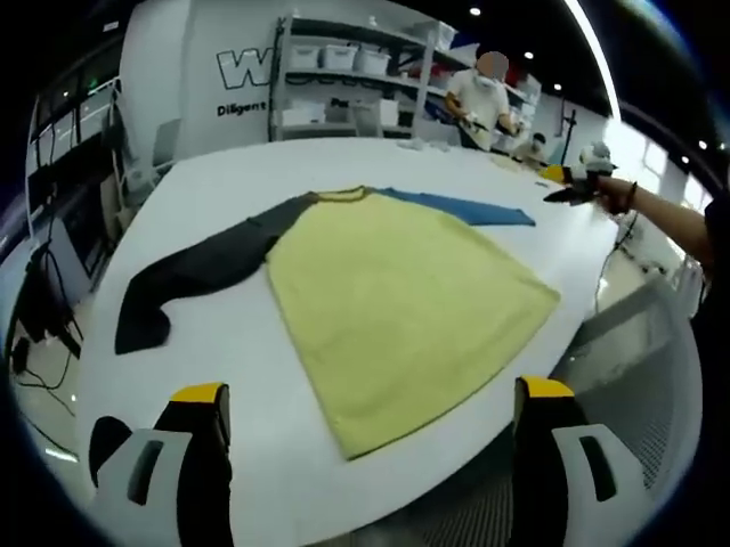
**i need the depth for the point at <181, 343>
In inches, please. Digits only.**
7.2

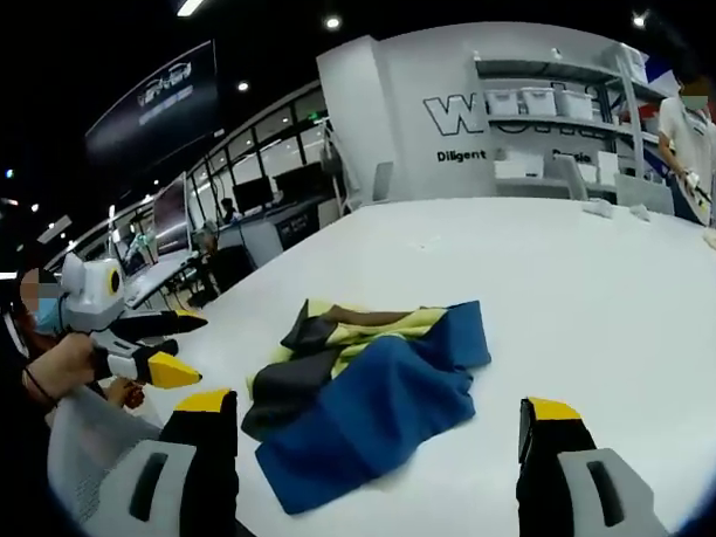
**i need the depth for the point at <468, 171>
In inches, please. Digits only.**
90.4

